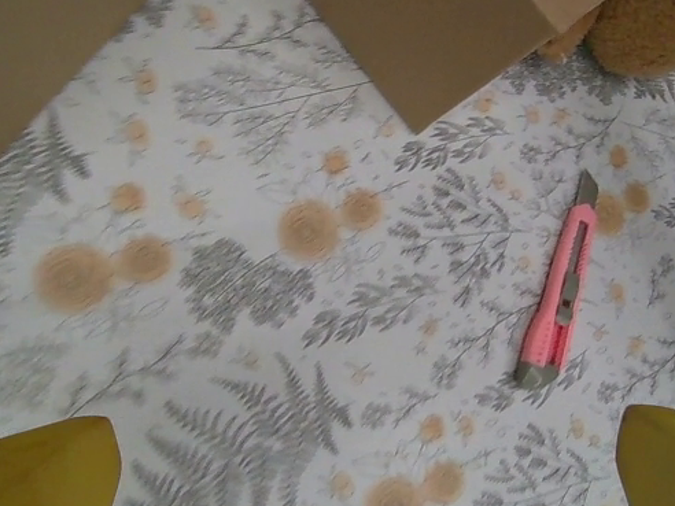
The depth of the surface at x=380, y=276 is 38 centimeters.
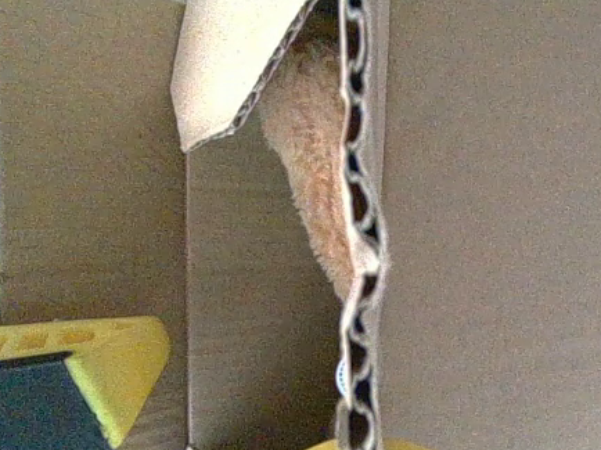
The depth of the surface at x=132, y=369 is 18 centimeters.
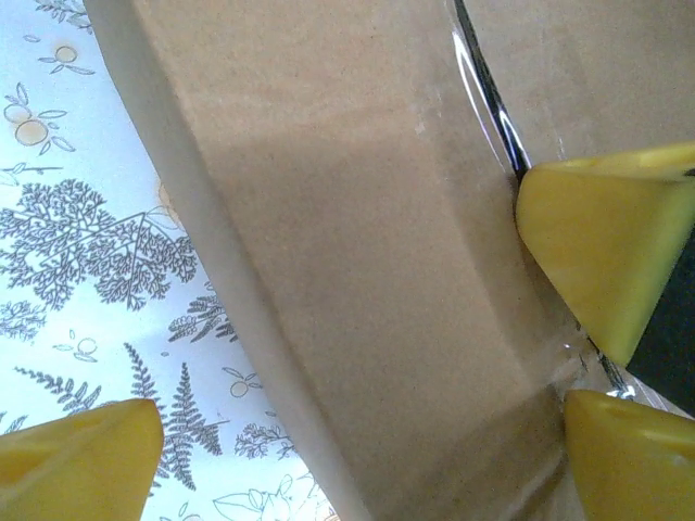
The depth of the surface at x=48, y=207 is 19 centimeters.
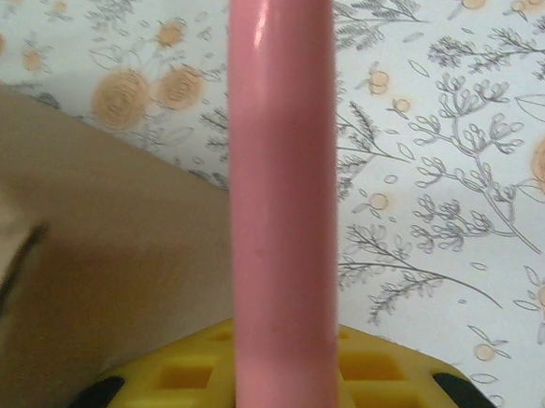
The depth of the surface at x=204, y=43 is 23 centimeters.
